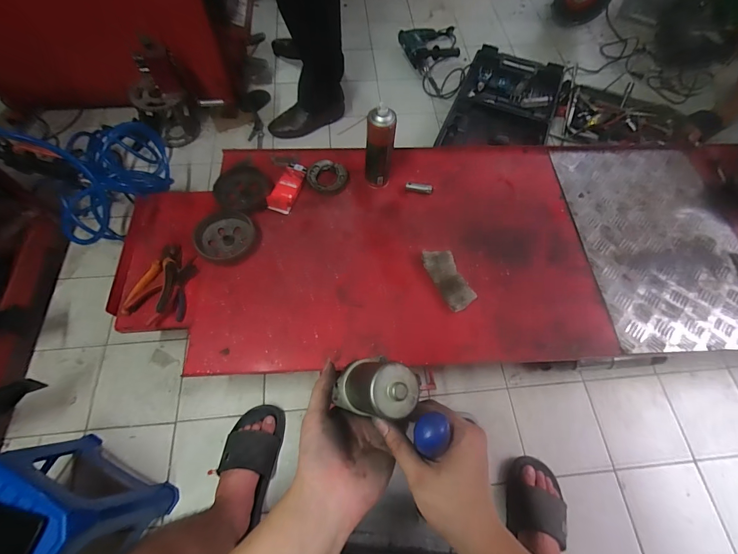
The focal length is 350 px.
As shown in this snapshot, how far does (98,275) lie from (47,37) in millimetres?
747

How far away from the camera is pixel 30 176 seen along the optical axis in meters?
0.822

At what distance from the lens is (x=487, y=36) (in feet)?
5.270

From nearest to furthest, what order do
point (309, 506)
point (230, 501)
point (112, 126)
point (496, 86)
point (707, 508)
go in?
point (309, 506) < point (230, 501) < point (707, 508) < point (112, 126) < point (496, 86)

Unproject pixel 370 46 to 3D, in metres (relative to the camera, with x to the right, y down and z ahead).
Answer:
(0.007, -1.005, 1.532)

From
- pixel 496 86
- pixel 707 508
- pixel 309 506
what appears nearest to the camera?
pixel 309 506

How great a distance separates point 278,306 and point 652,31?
200.6 centimetres

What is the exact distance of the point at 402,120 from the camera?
4.376 feet

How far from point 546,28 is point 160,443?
7.182ft

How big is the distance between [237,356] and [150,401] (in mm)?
329

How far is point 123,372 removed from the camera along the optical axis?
34.98 inches

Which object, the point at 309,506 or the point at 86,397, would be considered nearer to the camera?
the point at 309,506

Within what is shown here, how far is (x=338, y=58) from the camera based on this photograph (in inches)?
46.90

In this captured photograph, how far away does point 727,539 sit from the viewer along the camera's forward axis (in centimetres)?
77.4

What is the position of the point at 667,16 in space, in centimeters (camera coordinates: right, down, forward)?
(137.4, -119.8, 161.9)

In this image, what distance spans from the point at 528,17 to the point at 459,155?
45.43 inches

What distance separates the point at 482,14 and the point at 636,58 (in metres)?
0.702

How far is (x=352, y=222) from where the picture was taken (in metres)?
0.868

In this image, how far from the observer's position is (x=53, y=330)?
0.914m

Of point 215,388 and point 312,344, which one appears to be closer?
point 312,344

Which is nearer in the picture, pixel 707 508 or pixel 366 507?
pixel 366 507

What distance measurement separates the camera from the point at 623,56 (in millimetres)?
1543

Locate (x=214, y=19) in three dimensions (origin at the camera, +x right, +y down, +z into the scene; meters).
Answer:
(-0.477, -0.796, 1.085)
